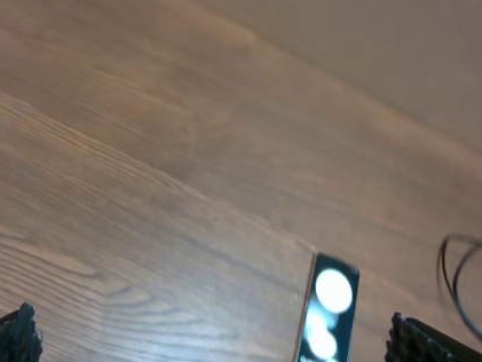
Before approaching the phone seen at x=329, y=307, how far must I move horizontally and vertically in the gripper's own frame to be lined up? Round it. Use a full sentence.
To line the gripper up with the phone seen at x=329, y=307 in its own frame, it should move 15 cm to the right and 27 cm down.
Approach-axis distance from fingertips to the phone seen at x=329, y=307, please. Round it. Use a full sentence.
Depth-wise, along the approach, the phone seen at x=329, y=307 lies in front of the fingers by 31 cm.
